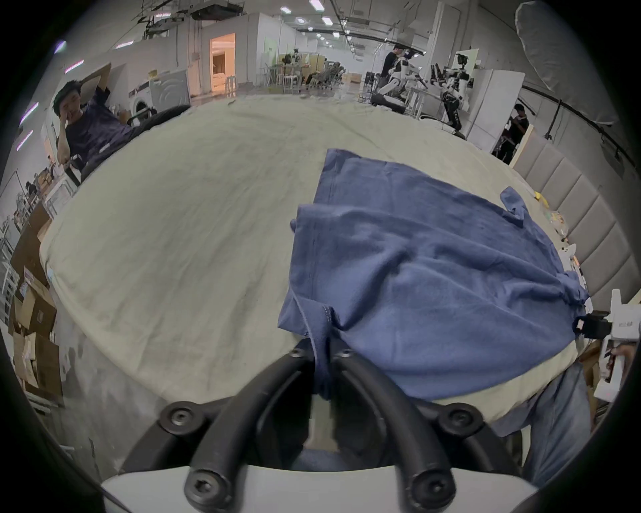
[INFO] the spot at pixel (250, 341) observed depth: 12 centimeters
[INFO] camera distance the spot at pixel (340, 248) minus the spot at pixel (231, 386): 6 centimeters
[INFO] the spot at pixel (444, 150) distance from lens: 46 centimeters
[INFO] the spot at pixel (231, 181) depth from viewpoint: 22 centimeters
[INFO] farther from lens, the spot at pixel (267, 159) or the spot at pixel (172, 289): the spot at pixel (267, 159)
